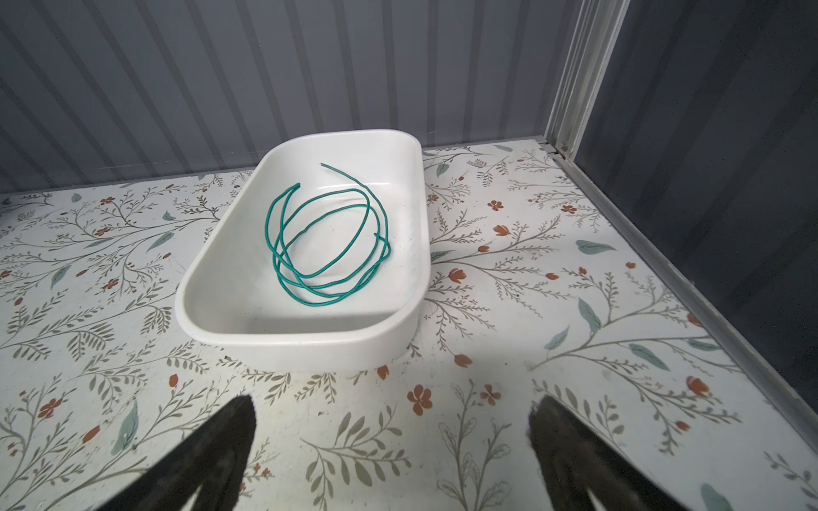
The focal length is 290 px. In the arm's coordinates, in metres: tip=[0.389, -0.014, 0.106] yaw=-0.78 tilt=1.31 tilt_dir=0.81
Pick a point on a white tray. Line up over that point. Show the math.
White tray: at (301, 350)
Spot straight below the gripper: (401, 485)
Gap right in the picture ≈ -0.052 m
Gap up in the picture ≈ 0.047 m
Picture right, in the arm's axes = (cos(yaw), sin(yaw)) = (cos(-0.78), sin(-0.78)) = (0.711, -0.703)
Picture up, in the arm's axes = (-sin(yaw), cos(yaw)) = (0.703, 0.711)
Move = gap right · picture right + gap up · picture up = -0.052 · (0.711, -0.703) + 0.047 · (0.703, 0.711) = (-0.004, 0.070) m
Goal = tip + move = (0.389, -0.014) + (-0.004, 0.070) = (0.385, 0.056) m
Distance to move = √((-0.004)² + 0.070²) = 0.070 m
Lined up before the move (within 0.02 m)? 0.070 ≥ 0.02, so no
